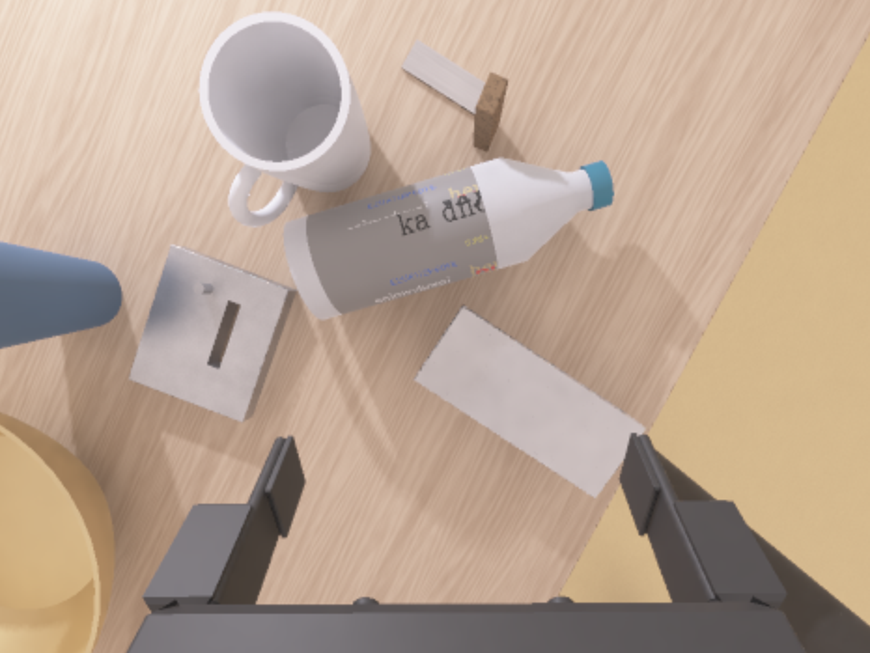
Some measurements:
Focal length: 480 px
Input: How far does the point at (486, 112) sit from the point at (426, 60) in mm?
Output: 101 mm
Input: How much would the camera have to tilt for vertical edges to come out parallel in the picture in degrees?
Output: 85 deg
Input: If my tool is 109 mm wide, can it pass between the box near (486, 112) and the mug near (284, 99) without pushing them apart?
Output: no
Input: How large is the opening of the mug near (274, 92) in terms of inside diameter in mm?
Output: 72 mm
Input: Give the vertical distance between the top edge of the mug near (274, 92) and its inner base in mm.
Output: 93 mm
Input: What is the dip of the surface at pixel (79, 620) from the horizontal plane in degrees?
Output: 52 deg
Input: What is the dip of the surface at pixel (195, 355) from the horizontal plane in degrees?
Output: 0 deg
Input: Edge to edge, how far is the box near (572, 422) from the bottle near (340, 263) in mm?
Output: 17 mm
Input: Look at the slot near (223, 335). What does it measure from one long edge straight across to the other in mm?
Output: 10 mm
